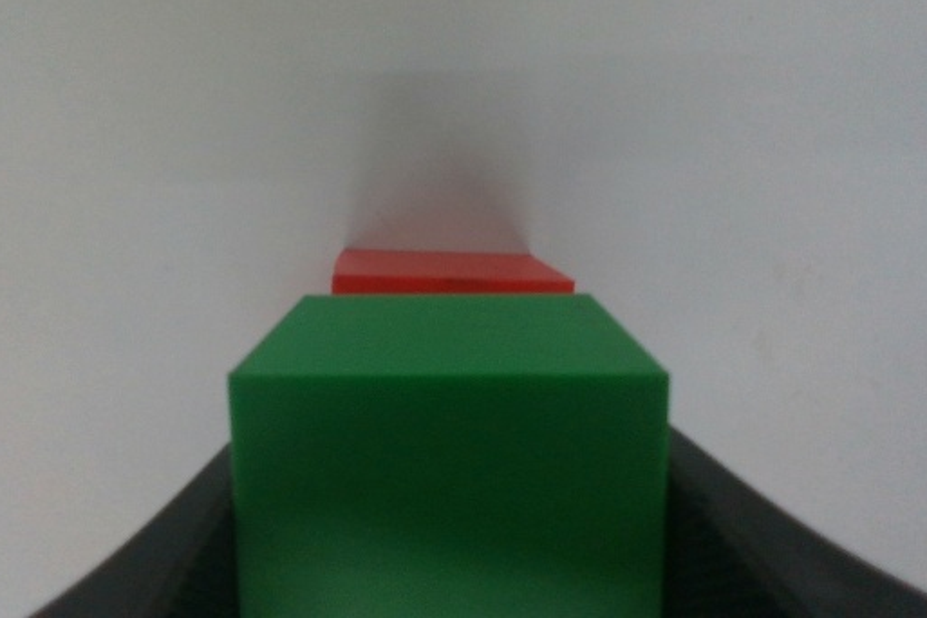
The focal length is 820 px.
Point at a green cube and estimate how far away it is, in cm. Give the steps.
Location: (450, 418)
Edges: (232, 456), (665, 456)
Apparent size = 665 − 232 = 433 px
Actual size ≈ 5.2 cm
Distance = focal length × actual size / apparent size = 820 × 5.2 / 433 = 9.8 cm
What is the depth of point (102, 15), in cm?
19.8
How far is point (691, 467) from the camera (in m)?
0.098
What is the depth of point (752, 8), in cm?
20.1
